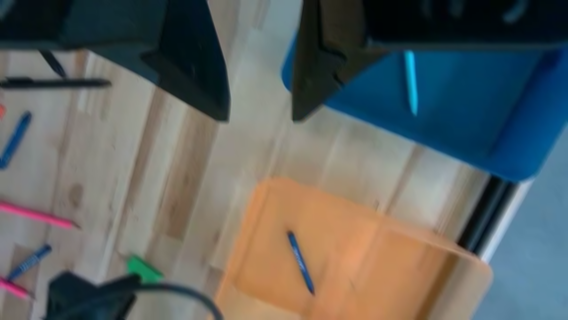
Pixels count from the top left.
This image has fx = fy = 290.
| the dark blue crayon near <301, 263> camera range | 36 cm. |
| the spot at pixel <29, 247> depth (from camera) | 39 cm. |
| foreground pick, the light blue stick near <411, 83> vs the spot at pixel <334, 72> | The spot at pixel <334, 72>. |
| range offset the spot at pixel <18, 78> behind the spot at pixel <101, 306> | 12 cm. |
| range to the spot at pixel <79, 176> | 37 cm. |
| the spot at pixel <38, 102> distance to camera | 36 cm. |
